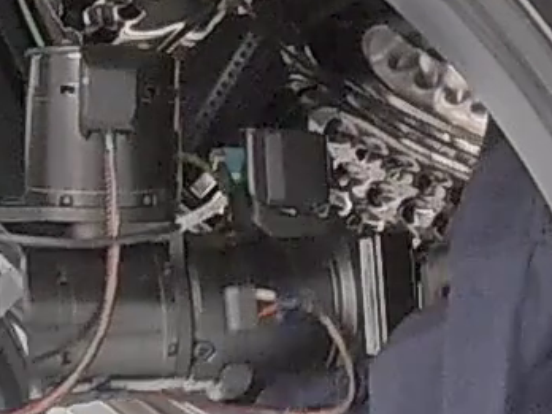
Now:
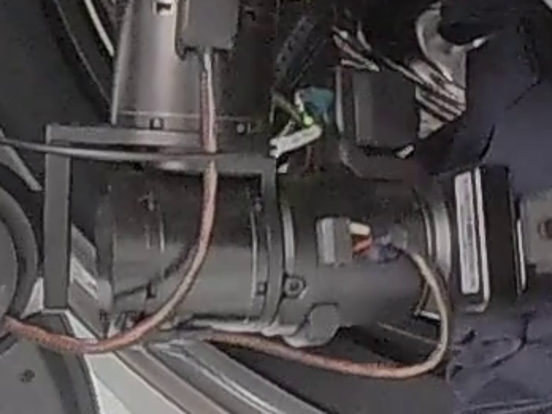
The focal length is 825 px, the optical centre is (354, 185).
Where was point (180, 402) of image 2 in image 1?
out of view
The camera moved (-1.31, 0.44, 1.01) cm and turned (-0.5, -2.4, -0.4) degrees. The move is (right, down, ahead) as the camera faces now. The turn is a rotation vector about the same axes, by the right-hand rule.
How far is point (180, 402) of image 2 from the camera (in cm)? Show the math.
Same point in image 1: out of view, so can't triangulate
Depth by eye ≈ 45.5 cm
